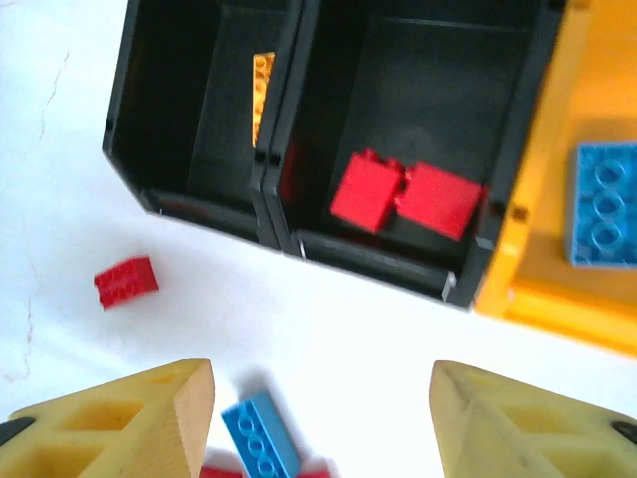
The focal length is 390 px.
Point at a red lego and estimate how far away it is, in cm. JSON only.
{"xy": [129, 279], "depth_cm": 32.3}
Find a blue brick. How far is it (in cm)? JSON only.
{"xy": [262, 440], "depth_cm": 27.9}
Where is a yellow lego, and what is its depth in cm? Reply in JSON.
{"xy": [262, 64], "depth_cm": 27.4}
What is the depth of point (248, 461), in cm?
28.5
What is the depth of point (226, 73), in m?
0.305
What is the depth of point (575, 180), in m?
0.207
